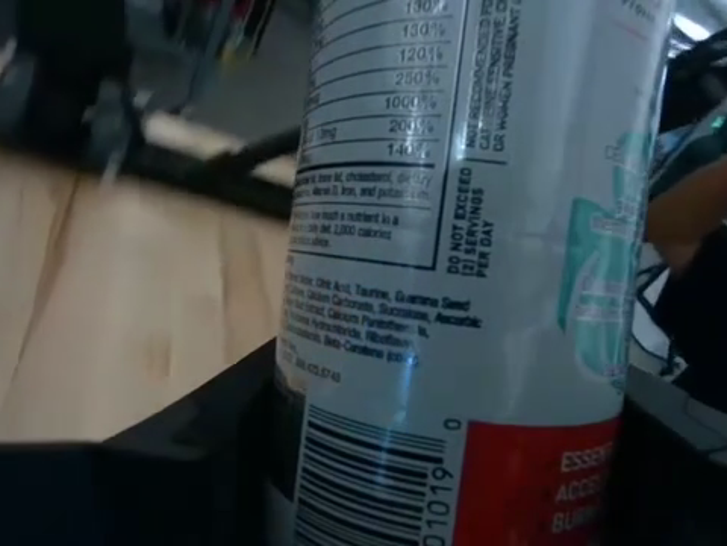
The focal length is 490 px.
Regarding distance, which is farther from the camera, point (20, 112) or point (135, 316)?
point (20, 112)

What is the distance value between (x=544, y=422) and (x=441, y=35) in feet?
0.172

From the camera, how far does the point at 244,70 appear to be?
145.24 inches

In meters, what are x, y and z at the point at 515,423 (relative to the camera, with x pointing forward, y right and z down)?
(0.063, 0.020, 0.020)

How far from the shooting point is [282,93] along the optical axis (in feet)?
12.261

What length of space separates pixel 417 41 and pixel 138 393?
1.136ft

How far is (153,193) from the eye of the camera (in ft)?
1.773

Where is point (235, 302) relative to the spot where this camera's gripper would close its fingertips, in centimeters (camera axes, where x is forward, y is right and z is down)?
(36.2, -13.6, 0.8)

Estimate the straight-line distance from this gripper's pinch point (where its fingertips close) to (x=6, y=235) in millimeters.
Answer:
420

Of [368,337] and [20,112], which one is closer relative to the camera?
[368,337]

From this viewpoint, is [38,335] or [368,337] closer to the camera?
[368,337]

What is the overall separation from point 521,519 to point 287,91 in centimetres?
402.2

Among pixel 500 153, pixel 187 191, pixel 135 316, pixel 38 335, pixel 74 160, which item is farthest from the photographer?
pixel 187 191

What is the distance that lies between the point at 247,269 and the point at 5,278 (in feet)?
0.677

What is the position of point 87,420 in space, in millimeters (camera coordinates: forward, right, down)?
(316, -175, 94)

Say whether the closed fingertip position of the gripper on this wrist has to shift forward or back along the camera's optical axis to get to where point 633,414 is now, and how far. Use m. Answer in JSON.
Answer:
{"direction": "back", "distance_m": 0.039}

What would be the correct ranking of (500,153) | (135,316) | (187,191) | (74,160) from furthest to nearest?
(187,191) → (74,160) → (135,316) → (500,153)

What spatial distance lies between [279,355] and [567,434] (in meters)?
0.044

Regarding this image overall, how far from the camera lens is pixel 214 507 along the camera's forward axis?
0.201 ft

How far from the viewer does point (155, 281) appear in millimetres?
441

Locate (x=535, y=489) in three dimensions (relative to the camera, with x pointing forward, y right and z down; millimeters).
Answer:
(63, 23, 28)

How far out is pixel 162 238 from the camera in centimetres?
49.1

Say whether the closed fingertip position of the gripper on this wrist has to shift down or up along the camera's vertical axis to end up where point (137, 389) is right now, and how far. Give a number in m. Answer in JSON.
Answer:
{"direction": "down", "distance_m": 0.062}

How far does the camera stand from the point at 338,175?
70 millimetres

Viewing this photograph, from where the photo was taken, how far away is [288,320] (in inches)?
3.01

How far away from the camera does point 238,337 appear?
437 millimetres
